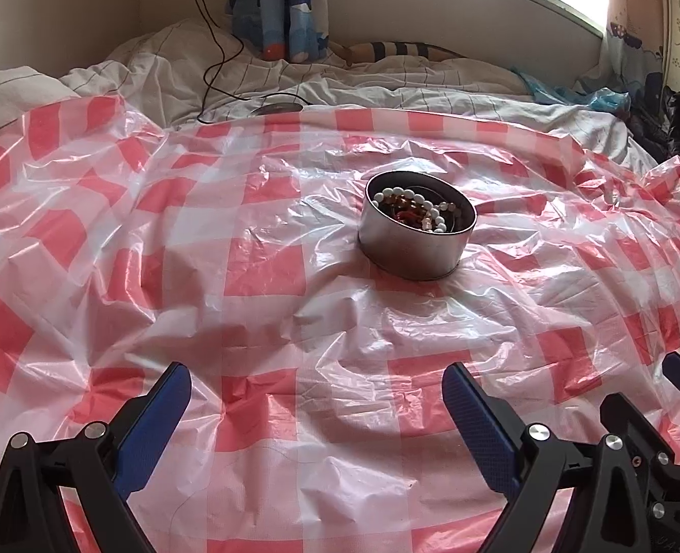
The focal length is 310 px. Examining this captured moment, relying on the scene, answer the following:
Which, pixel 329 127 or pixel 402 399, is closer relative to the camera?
pixel 402 399

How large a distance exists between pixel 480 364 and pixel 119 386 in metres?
0.24

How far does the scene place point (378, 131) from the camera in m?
0.45

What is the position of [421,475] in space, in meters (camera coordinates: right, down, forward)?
(0.047, 0.107, 0.141)

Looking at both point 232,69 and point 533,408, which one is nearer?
point 533,408

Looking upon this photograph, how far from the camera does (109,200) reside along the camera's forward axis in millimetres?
248

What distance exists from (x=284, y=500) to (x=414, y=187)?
277 millimetres

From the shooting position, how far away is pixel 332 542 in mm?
107

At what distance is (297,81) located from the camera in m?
0.64

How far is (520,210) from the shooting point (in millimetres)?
333

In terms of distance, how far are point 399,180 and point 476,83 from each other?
26.99 inches

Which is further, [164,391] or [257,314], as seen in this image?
[257,314]

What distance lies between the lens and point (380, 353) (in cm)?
19.4

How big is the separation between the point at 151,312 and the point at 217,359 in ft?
0.22

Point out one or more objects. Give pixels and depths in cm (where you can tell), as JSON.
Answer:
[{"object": "crinkled red-and-white checked plastic sheet", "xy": [261, 272], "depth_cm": 21.8}, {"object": "round metal tin", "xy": [415, 247], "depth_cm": 23.2}, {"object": "white bead bracelet", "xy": [438, 212]}]

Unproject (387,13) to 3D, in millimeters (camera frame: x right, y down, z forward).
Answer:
(169, -815, 712)

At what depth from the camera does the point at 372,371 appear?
7.28 inches

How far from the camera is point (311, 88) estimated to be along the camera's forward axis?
58.1 cm
